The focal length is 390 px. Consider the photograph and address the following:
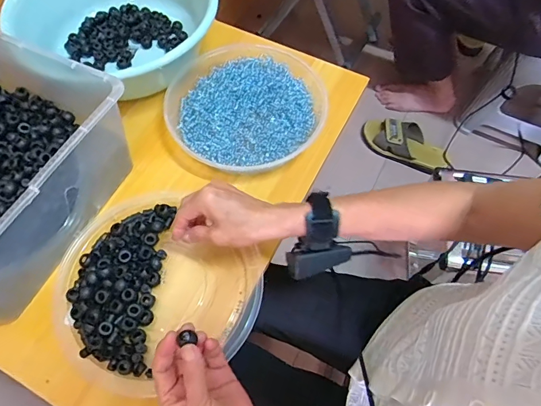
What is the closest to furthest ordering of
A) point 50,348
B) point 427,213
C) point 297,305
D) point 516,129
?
1. point 427,213
2. point 50,348
3. point 297,305
4. point 516,129

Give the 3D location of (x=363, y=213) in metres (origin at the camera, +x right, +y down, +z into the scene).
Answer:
(0.096, 0.010, 0.402)

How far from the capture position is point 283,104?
1.856ft

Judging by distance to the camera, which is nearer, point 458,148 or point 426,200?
point 426,200

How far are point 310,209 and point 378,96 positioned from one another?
0.94m

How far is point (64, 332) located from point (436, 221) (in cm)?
41.9

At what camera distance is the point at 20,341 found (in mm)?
435

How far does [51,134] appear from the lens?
0.50 m

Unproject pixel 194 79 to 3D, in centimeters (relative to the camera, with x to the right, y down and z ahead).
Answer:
(-11.8, -19.3, 60.4)

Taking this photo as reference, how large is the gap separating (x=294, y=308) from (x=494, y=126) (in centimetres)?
91.1

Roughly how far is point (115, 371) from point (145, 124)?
0.35 m

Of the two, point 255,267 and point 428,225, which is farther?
point 255,267

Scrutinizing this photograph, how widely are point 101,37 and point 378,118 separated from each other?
814mm

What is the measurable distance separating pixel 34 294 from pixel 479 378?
468 mm

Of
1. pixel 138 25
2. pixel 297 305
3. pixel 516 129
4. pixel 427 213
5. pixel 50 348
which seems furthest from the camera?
pixel 516 129

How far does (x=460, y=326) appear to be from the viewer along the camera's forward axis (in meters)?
0.29

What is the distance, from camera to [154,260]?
462 mm

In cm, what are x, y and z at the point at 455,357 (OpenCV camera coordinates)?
(13.4, 11.2, 28.1)

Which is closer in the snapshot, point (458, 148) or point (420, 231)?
point (420, 231)

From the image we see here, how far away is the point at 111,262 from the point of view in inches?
17.78

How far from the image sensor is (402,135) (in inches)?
42.97

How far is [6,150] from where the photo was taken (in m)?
0.50

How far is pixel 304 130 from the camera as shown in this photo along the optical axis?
21.91 inches
